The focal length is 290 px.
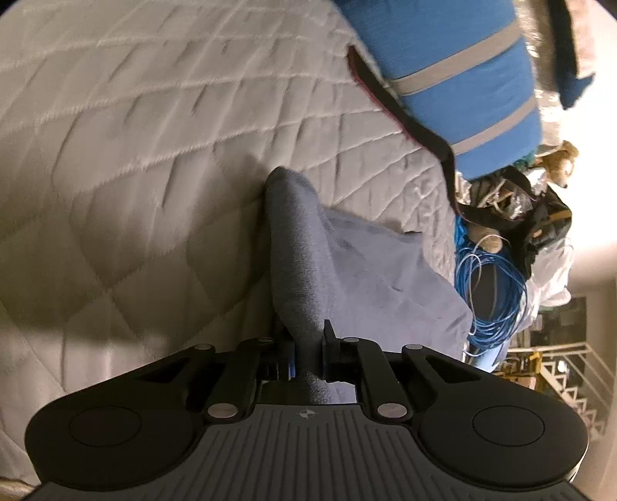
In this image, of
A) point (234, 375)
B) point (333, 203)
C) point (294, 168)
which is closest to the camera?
point (234, 375)

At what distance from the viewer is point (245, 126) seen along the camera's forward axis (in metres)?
0.171

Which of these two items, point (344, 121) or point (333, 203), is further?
point (344, 121)

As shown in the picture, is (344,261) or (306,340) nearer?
(306,340)

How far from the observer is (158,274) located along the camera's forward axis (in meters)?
0.122

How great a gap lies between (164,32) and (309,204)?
15.2 centimetres

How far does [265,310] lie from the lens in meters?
0.172

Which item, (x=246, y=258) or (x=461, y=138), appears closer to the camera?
(x=246, y=258)

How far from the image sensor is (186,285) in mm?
134

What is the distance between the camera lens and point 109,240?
104 millimetres

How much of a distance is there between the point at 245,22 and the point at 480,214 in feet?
2.395

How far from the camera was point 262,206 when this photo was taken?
17.8cm

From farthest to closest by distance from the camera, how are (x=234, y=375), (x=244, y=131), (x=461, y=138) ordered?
(x=461, y=138) > (x=244, y=131) > (x=234, y=375)

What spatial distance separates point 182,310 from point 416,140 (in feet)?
1.624

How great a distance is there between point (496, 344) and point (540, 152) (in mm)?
641

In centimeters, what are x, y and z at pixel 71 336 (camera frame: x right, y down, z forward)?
(-9.7, 3.2, 8.6)

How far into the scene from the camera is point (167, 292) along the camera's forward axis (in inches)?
4.93

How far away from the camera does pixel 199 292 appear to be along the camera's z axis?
0.139 meters

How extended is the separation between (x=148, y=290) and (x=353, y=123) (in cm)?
29.0

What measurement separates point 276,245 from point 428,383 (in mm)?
98

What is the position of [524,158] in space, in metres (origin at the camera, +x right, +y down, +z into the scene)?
(0.630, -0.291, 0.613)

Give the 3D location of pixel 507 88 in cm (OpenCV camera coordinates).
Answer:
(40.9, -34.9, 39.7)

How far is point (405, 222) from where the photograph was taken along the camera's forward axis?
40.5cm
